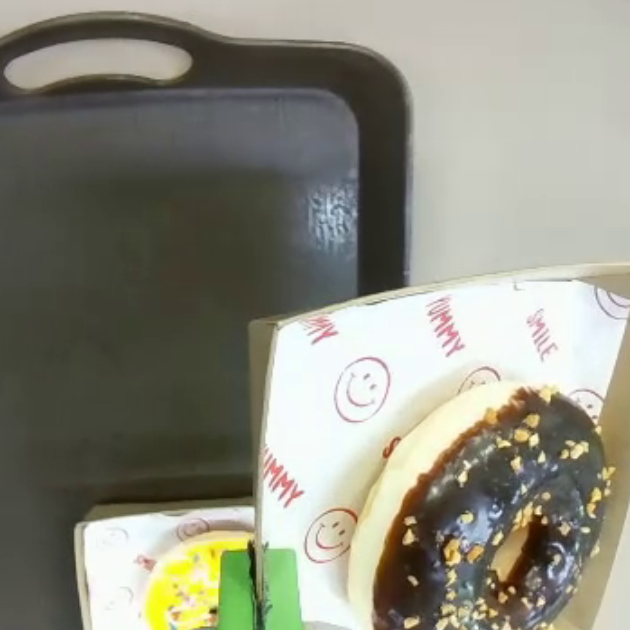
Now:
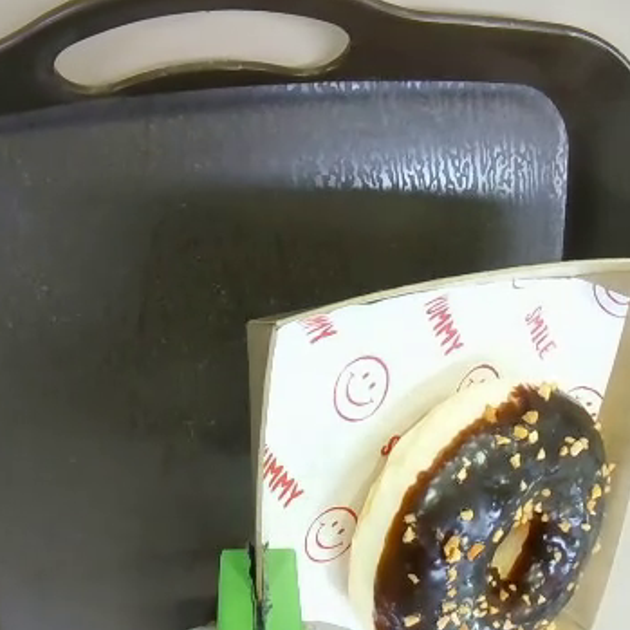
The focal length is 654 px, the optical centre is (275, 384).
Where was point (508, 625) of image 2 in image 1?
moved
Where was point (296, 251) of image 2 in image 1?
[159, 205]
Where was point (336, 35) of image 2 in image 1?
[185, 57]
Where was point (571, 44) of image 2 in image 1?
[349, 55]
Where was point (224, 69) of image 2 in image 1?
[113, 80]
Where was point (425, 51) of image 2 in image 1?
[246, 66]
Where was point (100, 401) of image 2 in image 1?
[18, 312]
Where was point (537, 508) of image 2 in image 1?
moved
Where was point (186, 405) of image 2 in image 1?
[79, 316]
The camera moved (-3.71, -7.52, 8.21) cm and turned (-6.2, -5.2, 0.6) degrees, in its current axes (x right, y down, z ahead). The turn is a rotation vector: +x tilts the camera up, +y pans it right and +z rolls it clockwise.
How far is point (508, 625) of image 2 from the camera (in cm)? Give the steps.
In image 1: it moved, so can't triangulate
Estimated depth: about 17.7 cm
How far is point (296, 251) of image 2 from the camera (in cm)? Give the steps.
In image 1: (159, 205)
Lens distortion: too large to triangulate
Estimated depth: about 21.8 cm
